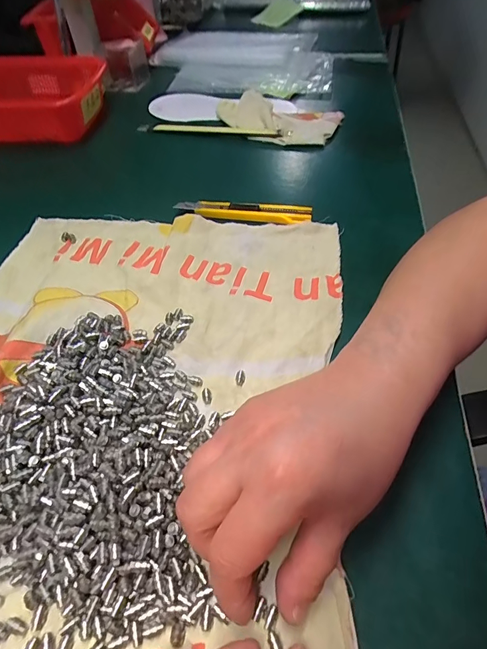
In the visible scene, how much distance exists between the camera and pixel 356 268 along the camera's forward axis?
1.093 ft

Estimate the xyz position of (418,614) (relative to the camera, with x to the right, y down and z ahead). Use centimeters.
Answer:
(8.3, 13.7, 18.4)

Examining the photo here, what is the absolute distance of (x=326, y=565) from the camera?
0.579ft

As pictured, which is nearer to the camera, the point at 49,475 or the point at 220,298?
the point at 49,475

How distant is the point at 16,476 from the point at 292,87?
65.5 centimetres

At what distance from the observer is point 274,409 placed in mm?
187

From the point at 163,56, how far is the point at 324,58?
0.987 feet

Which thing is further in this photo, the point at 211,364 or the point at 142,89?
the point at 142,89

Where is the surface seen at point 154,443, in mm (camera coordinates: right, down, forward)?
(-53, 71, 233)

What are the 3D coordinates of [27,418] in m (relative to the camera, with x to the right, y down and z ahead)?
(-0.134, 0.058, 0.242)

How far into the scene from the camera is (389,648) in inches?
6.96

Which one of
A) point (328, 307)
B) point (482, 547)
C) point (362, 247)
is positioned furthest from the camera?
point (362, 247)

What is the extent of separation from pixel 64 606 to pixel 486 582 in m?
0.206

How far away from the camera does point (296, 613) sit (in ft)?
0.575

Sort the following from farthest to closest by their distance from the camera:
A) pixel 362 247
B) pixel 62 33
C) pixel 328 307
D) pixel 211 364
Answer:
pixel 62 33, pixel 362 247, pixel 328 307, pixel 211 364

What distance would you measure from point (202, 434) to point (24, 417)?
111 millimetres

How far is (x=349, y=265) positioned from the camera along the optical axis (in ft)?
1.099

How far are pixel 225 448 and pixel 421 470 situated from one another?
0.116 metres

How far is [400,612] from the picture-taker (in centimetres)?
18.5

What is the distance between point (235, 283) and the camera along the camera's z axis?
331 millimetres

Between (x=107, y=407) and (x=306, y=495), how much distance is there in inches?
5.66

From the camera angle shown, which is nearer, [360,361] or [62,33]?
[360,361]

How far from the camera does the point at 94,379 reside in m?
0.265
